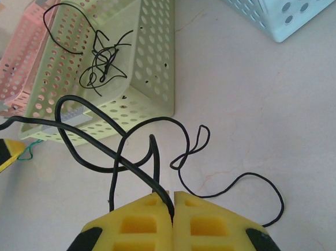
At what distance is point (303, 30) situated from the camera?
20.5cm

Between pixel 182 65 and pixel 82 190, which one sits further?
pixel 82 190

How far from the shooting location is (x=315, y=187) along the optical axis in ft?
0.525

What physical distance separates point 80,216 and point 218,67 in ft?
0.840

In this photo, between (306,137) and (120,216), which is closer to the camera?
(120,216)

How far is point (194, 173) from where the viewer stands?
8.72 inches

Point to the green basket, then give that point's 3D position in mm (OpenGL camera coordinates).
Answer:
(154,59), at (-14, 71, -242)

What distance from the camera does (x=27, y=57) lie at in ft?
1.847

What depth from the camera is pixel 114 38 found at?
0.407 meters

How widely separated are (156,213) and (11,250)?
1.384ft

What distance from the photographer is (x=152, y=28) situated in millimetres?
252

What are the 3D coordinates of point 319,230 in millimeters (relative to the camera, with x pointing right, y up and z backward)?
(102, -71, -151)

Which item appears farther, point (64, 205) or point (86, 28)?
point (86, 28)

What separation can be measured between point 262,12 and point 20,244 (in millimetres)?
454

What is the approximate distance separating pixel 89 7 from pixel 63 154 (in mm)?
281

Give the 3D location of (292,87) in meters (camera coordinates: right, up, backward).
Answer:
(0.108, 0.033, -0.194)

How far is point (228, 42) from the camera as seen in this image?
0.253m

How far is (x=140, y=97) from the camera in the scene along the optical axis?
0.701ft
